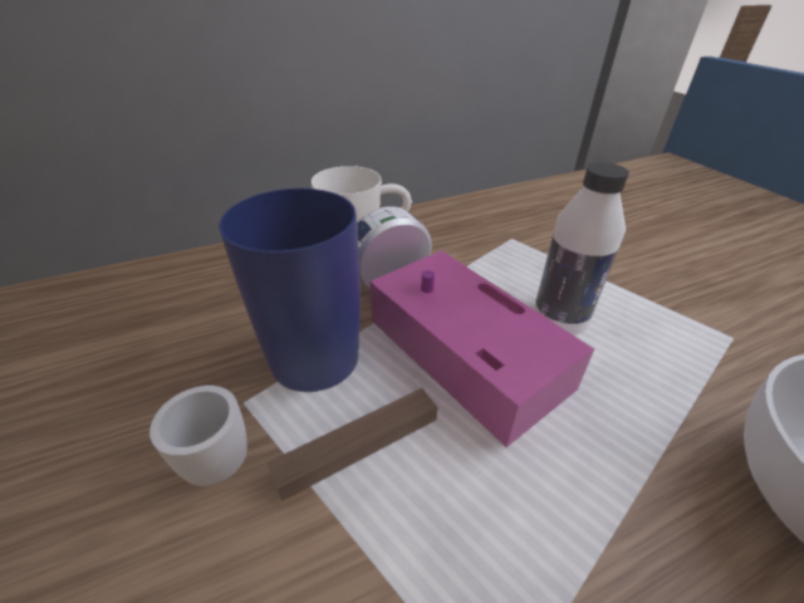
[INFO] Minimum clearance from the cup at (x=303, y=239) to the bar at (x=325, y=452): 0.047 meters
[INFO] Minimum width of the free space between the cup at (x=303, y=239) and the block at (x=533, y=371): 0.025 meters
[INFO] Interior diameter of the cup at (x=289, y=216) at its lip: 0.086 meters
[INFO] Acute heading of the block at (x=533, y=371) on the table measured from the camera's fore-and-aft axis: 38 deg
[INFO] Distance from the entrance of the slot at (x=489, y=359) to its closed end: 0.012 meters
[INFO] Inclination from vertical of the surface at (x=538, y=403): 0 deg
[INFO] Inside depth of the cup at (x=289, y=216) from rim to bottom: 0.133 meters
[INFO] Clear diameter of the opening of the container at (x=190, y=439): 0.042 meters
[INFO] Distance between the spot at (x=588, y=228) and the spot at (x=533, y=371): 0.123 meters
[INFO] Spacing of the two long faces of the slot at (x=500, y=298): 0.012 meters
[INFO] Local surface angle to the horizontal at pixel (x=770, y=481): 75 deg
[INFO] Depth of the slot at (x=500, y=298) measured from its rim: 0.008 meters
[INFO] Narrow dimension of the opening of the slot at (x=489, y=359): 0.009 meters
